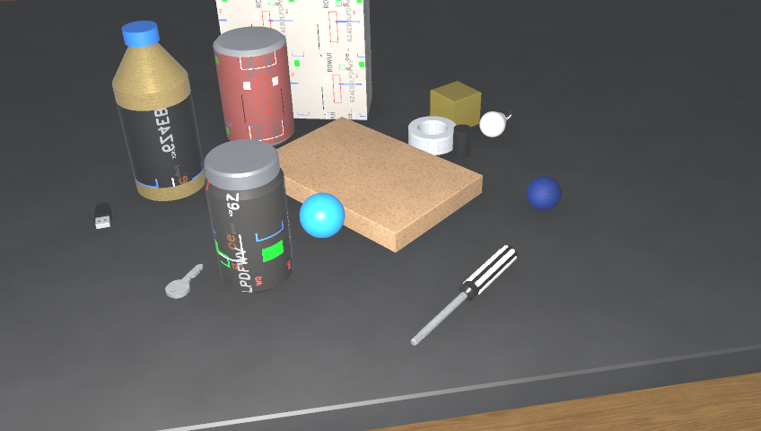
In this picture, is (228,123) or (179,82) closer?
(179,82)

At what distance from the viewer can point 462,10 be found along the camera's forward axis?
113.9 centimetres

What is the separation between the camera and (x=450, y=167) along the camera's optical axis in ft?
2.363

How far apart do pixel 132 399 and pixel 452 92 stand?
0.467m

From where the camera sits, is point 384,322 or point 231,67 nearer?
point 384,322

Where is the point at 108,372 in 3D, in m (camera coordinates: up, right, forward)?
(-0.112, -0.195, 0.537)

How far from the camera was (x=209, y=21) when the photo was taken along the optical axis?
3.683 feet

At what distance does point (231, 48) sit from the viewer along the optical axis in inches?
29.23

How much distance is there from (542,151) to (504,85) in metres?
0.162

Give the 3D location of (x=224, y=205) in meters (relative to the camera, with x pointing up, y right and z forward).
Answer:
(0.008, -0.114, 0.553)

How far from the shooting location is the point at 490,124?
0.793 meters

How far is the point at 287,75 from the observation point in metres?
0.781

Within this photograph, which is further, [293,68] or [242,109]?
[293,68]

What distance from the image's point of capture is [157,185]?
71.0cm

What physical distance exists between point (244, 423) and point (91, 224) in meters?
0.288

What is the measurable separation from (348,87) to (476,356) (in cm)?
38.8

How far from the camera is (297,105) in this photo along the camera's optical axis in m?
0.846
